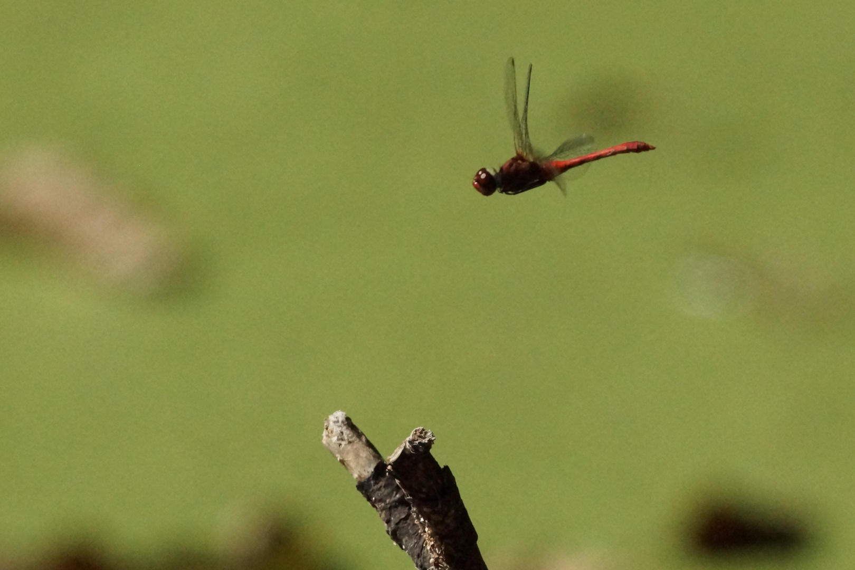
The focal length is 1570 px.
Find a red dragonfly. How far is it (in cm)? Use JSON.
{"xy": [537, 163], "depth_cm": 32.0}
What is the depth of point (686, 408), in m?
0.474
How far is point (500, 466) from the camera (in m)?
0.463
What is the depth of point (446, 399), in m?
0.476
